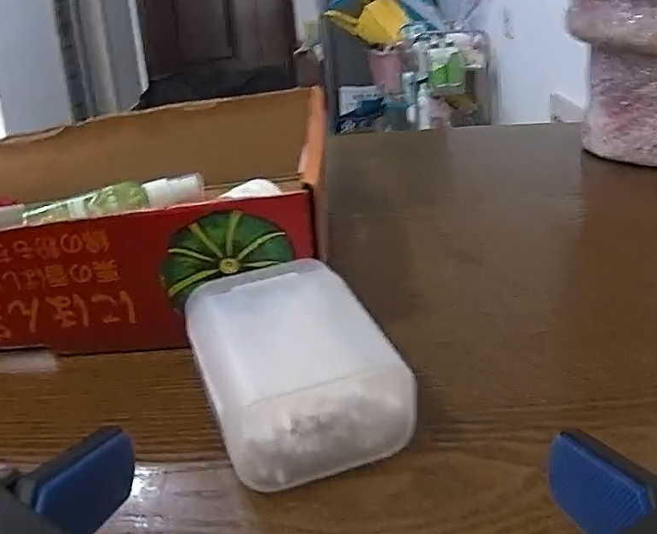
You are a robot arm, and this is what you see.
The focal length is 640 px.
Which is further off, the point at [456, 196] or the point at [412, 251]?
Answer:
The point at [456, 196]
I need the actual distance from the point at [209, 387] to the point at [456, 196], not the on-screen one.
Answer:
0.274m
Guess how far the point at [209, 387] is from the lens.
Answer:
0.216m
